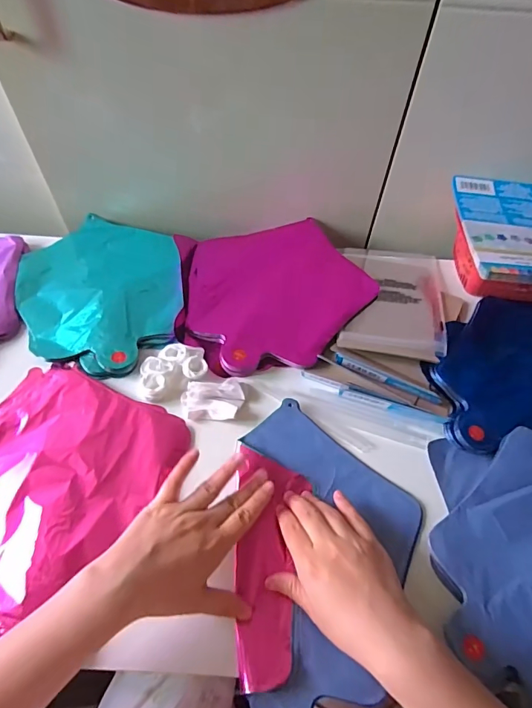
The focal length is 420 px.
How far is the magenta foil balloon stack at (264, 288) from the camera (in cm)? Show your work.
Edges: (183, 292), (379, 292)
Physical size ≈ 24.8 cm
Apparent size = 379 - 183 = 196 px
Distance = focal length · physical size / apparent size = 420 · 24.8 / 196 = 53.1 cm
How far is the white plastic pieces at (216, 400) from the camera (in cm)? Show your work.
Edges: (180, 403), (245, 397)
Physical size ≈ 6.9 cm
Apparent size = √((245 - 180)² + (403 - 397)²) = 65 px
Distance = focal length · physical size / apparent size = 420 · 6.9 / 65 = 44.6 cm
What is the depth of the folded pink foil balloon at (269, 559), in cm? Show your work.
Edges: (274, 460), (262, 693)
Physical size ≈ 20.7 cm
Apparent size = √((274 - 262)² + (693 - 460)²) = 233 px
Distance = focal length · physical size / apparent size = 420 · 20.7 / 233 = 37.3 cm
